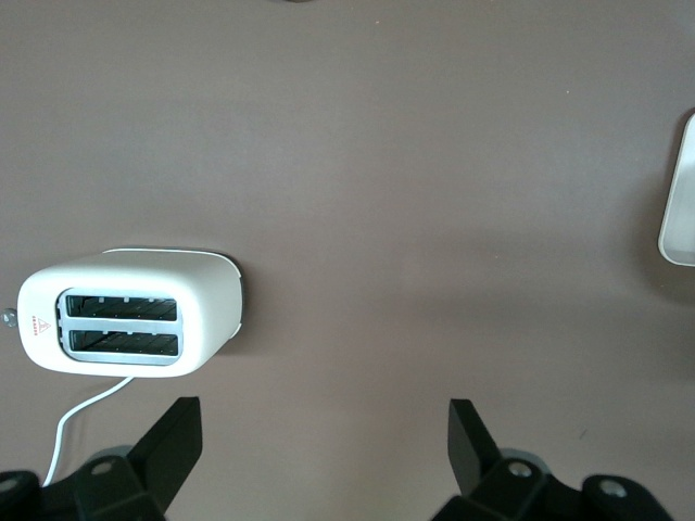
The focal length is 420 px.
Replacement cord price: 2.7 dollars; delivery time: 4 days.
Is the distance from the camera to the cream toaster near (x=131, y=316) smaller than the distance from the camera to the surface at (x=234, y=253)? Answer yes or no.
yes

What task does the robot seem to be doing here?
The gripper is open above a table with a toaster on it, but the exact task isn't clear.

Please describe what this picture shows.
A white two-slot toaster with a white cord sits on a plain grey-brown surface, with part of a white object at the right edge and two black gripper fingers at the bottom.

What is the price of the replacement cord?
The replacement cord costs 2.7 dollars.

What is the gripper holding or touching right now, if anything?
Nothing, it's empty

